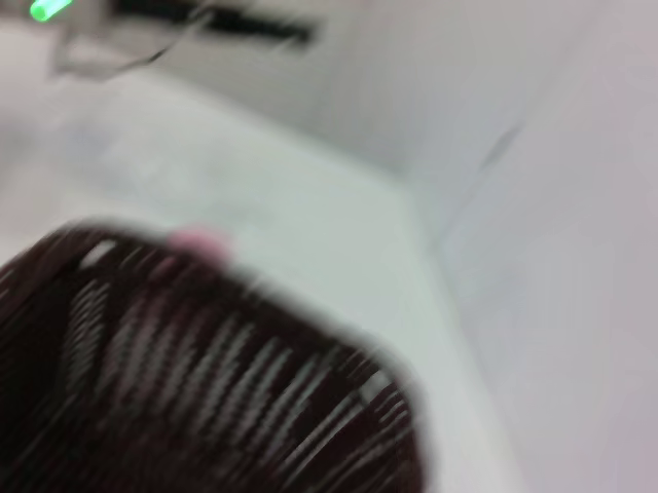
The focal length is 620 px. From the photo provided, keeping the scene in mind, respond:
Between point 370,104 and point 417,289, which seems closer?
point 417,289

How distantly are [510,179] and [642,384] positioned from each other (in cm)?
26.4

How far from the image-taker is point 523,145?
607 mm

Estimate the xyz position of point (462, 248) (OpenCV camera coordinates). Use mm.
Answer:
(130, 0, 644)

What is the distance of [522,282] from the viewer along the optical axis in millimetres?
536

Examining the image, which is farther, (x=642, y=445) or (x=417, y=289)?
(x=417, y=289)

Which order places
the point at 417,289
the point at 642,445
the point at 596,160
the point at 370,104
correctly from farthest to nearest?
the point at 370,104 > the point at 417,289 > the point at 596,160 > the point at 642,445

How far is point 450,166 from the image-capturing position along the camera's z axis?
0.732 m

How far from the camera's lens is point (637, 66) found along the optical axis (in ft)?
1.612

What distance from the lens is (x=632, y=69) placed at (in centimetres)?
49.7

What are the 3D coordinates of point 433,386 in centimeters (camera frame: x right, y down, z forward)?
(8.6, 12.3, 55.3)

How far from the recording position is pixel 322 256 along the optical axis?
0.646 metres

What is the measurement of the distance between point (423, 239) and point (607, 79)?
0.282 meters

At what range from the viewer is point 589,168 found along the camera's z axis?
506mm

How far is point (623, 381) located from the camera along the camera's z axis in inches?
16.10

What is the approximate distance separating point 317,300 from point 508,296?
0.171 metres

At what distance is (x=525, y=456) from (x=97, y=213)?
39.7 cm
